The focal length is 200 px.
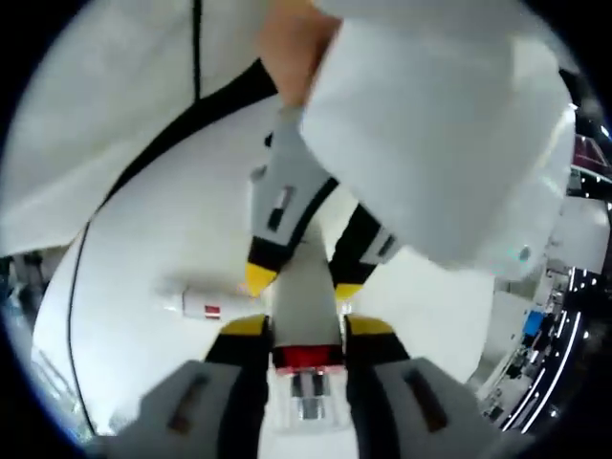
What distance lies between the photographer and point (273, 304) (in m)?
0.113

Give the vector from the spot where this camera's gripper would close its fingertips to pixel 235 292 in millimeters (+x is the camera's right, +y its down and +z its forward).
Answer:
(-85, 12, 62)

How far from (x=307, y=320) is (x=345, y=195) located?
146 mm

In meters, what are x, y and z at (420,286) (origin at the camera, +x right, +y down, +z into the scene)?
(0.172, 0.090, 0.261)

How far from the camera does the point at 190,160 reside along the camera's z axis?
6.45 inches

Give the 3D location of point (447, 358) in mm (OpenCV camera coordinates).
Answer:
(364, 343, 340)

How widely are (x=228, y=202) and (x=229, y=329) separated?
0.128m

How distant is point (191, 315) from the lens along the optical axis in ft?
0.501

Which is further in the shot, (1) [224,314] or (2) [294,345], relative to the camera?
(1) [224,314]

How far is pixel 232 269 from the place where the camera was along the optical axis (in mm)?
186

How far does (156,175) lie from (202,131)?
6.5 centimetres

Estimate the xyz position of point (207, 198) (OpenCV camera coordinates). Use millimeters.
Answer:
(-96, -27, 173)

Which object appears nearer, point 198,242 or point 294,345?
point 294,345

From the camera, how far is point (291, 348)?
86 millimetres

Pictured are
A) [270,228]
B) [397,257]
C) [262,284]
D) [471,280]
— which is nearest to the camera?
[270,228]

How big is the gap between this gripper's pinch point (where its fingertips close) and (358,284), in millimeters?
31

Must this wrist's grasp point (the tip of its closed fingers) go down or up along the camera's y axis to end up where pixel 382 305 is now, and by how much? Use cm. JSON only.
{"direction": "down", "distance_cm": 5.1}

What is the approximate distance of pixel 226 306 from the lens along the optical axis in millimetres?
164

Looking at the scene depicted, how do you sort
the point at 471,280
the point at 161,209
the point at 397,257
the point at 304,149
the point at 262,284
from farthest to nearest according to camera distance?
the point at 471,280
the point at 397,257
the point at 161,209
the point at 262,284
the point at 304,149

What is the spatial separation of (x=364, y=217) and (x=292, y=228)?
0.160 feet

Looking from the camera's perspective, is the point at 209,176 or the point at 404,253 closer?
the point at 209,176

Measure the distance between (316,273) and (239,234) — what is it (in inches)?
3.78

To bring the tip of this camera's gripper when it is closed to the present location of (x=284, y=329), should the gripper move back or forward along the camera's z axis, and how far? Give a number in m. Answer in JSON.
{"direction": "back", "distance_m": 0.034}

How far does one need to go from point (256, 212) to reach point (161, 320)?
0.657 feet

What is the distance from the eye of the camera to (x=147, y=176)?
151 millimetres

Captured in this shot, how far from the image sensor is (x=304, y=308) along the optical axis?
0.104 m

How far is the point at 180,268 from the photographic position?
0.561ft
